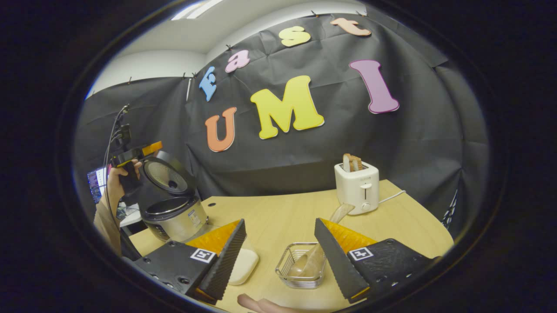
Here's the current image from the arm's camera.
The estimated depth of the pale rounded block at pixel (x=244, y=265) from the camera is 0.27m.
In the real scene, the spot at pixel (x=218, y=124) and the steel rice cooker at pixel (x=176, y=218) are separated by 0.76m, point to point.
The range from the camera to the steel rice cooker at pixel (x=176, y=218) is 0.35m.
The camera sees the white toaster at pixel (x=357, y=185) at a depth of 0.39m.
